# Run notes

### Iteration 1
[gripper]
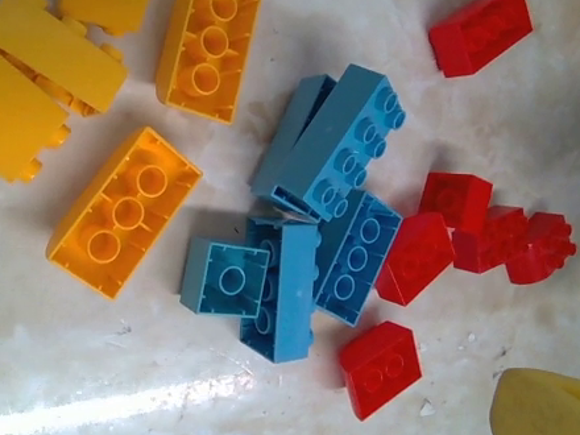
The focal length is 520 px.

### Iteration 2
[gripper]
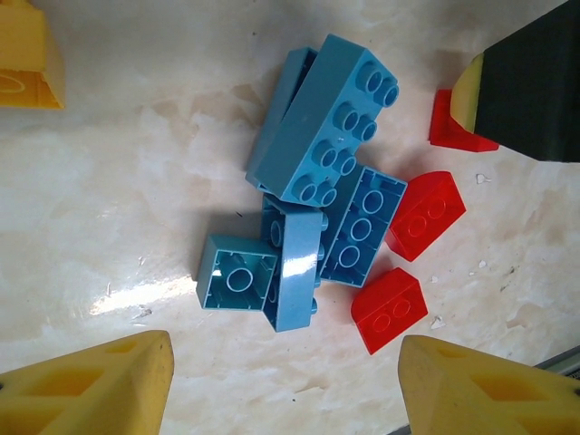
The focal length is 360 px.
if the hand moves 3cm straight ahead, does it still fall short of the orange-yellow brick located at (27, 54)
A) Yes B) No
A
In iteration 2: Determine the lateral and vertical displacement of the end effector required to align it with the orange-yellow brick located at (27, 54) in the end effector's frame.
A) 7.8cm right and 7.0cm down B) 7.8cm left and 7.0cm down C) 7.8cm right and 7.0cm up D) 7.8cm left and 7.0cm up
D
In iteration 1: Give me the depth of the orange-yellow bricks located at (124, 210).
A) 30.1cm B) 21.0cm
B
